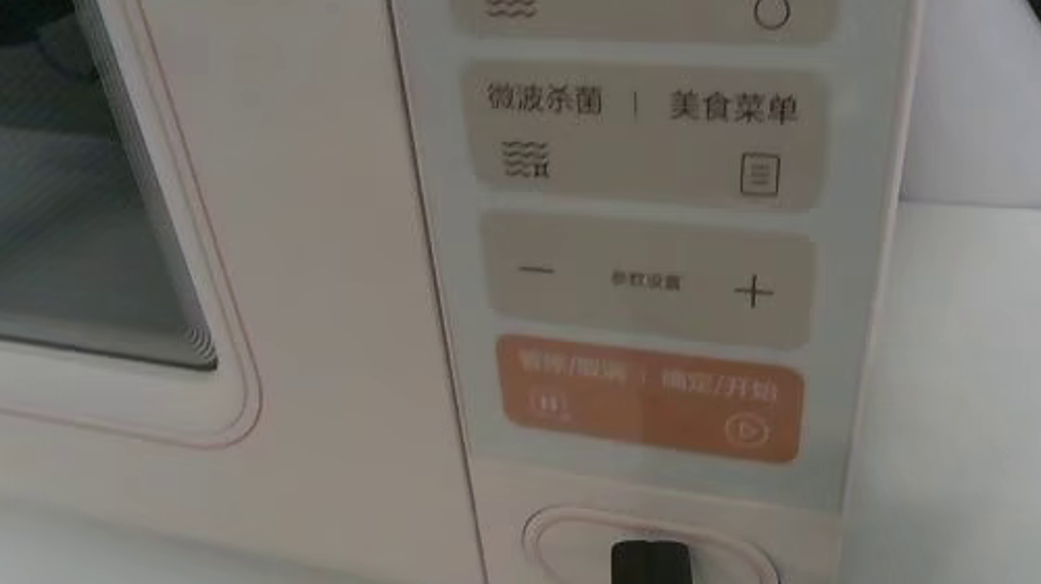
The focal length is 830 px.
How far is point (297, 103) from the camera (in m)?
0.14
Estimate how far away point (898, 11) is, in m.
0.11
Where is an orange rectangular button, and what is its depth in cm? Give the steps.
Location: (624, 395)
Endpoints: (501, 380), (801, 418)
Size in pixels = √((801 − 501)² + (418 − 380)²) = 302 px
Actual size ≈ 5.8 cm
Depth = focal length × actual size / size in pixels = 830 × 5.8 / 302 = 15.9 cm
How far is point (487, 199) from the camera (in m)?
0.14
